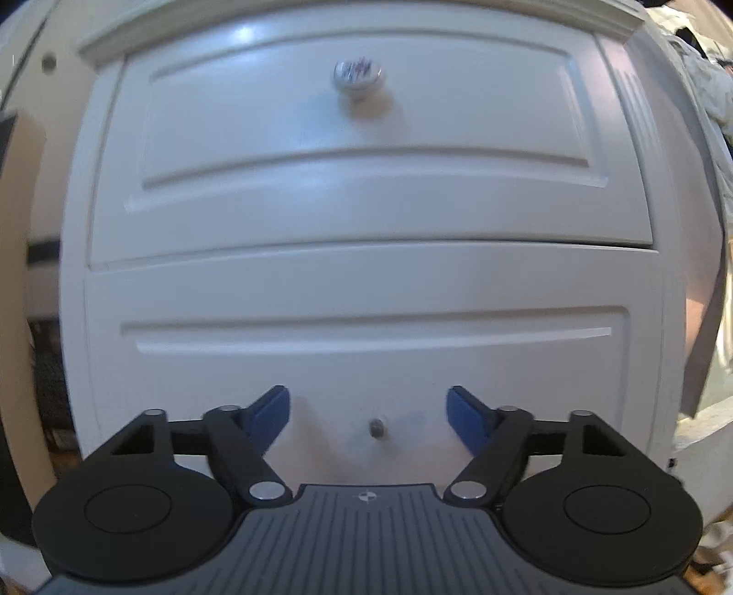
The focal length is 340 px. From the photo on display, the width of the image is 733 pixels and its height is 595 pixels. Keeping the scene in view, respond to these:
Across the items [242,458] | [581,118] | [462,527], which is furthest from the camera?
[581,118]

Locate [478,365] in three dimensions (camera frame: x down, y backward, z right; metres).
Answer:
(0.030, -0.177, 0.060)

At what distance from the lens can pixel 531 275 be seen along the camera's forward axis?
17.6 centimetres

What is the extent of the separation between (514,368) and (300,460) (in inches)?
5.18

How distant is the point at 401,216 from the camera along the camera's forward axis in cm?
18.0

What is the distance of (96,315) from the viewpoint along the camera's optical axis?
0.599 ft

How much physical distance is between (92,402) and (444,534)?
0.254 meters

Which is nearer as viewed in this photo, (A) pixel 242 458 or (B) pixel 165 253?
(A) pixel 242 458

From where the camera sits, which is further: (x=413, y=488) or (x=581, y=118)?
(x=581, y=118)

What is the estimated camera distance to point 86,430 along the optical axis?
18.4cm

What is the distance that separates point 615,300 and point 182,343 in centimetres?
26.7

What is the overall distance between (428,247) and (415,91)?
10.1cm

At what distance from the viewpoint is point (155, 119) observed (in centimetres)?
18.3

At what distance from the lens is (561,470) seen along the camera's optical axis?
0.062 m

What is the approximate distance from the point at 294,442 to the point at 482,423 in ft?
0.387

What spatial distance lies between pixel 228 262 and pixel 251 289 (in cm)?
2.1

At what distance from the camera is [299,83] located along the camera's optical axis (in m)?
0.180

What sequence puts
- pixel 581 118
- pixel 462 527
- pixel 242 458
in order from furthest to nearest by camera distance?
pixel 581 118 > pixel 242 458 > pixel 462 527

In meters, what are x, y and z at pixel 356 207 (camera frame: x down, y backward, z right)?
(-0.055, -0.180, -0.005)

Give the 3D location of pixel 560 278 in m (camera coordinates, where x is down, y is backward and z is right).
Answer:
(-0.018, -0.175, 0.112)

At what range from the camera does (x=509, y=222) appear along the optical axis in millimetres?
178

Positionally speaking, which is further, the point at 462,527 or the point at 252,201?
the point at 252,201

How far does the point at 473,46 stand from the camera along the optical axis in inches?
6.93
